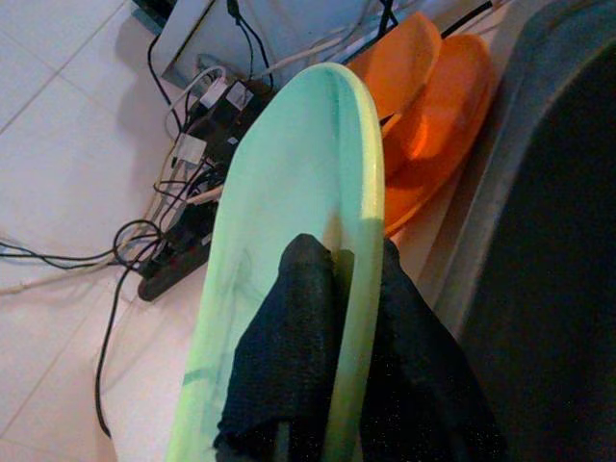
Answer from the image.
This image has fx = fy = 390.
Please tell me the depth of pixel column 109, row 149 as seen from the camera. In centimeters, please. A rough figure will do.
72 centimeters.
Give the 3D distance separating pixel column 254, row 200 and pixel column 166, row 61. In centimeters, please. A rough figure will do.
64 centimeters.
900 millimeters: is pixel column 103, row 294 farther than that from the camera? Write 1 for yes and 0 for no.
0
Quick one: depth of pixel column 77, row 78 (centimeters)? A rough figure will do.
70 centimeters.
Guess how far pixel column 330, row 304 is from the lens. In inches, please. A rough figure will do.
3 inches.
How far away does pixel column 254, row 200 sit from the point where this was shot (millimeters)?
206 millimeters.
